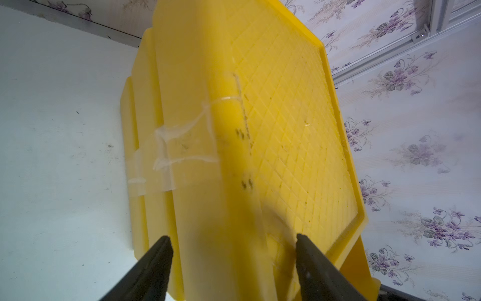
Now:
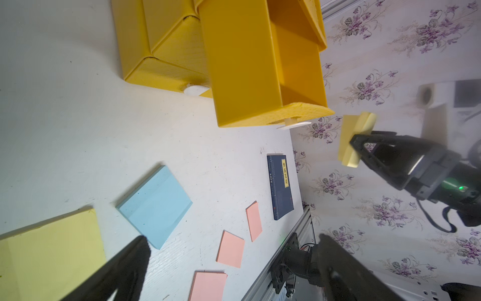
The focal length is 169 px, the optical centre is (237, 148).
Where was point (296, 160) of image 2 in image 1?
hidden
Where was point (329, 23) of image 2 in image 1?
[364, 78]
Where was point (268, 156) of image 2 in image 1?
hidden
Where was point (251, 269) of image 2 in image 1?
out of view
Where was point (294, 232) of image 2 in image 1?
out of view
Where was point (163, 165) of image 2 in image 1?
out of view
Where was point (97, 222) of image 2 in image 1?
out of view
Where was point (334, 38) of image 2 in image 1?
[372, 93]
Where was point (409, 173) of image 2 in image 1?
out of view
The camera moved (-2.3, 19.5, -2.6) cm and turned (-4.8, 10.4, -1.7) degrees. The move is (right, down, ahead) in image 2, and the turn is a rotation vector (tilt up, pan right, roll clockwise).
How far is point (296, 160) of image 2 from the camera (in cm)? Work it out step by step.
Match in image 1: hidden, so can't triangulate
Depth ≈ 82.2 cm
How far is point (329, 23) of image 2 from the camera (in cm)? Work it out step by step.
Match in image 1: (364, 78)
Lens distortion: small, but non-square pixels can throw off triangulation
Depth ≈ 68.3 cm
